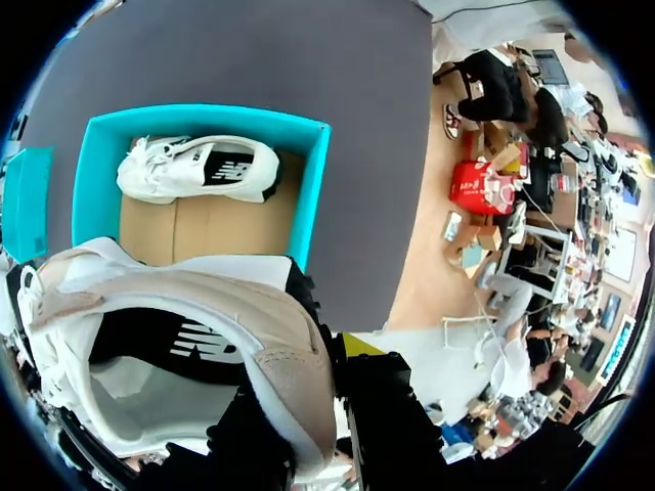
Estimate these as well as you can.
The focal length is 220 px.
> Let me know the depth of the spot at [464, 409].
2.346 m.
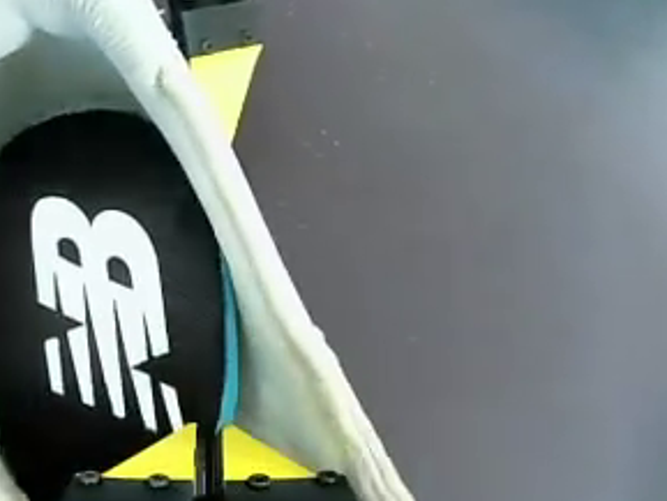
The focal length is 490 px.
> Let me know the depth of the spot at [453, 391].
0.202 m.
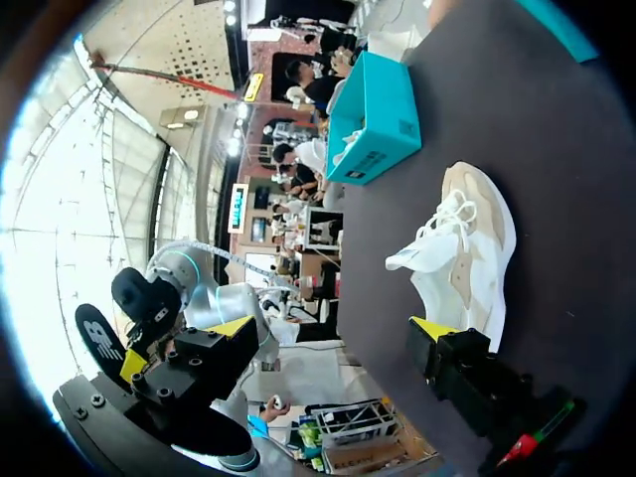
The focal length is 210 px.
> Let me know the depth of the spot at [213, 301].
0.376 m.
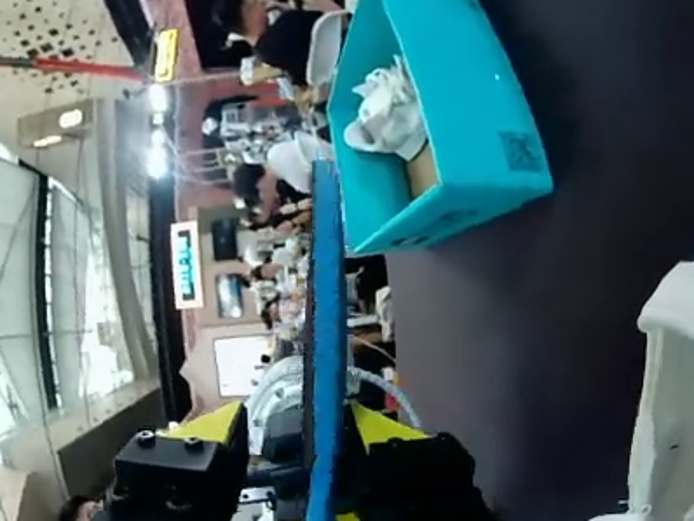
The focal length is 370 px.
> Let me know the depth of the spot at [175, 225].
6.604 m.
